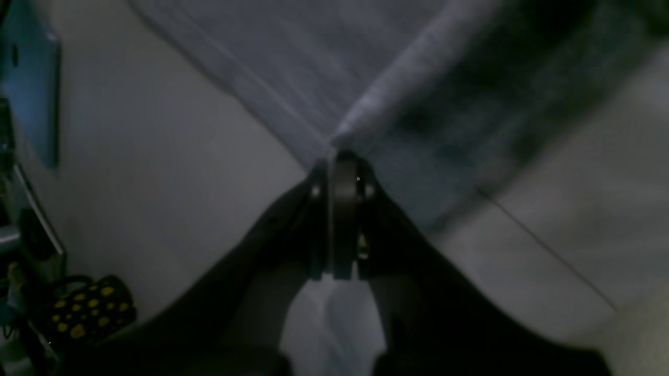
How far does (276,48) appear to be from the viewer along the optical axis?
0.183 meters

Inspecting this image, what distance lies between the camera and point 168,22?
0.222 metres

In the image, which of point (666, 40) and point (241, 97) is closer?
point (666, 40)

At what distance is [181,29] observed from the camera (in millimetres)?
217

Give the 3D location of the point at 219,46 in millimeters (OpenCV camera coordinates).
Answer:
(-87, -104, 205)

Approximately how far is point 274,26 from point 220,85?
0.065m

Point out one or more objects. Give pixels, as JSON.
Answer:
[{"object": "grey cloth", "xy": [365, 104]}]

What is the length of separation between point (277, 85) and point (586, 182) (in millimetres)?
177

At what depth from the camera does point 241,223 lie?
0.242 meters

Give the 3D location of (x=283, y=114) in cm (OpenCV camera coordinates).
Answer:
(-3.9, -5.3, 19.5)

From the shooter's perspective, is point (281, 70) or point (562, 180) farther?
point (281, 70)

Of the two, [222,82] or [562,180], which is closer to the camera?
[562,180]

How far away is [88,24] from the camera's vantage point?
10.86 inches

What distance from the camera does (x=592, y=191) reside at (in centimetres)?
12.0

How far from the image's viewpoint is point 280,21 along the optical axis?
0.176 metres

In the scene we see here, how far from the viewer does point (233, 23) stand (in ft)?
0.633

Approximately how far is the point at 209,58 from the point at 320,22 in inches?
3.89

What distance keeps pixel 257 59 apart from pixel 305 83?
41 mm
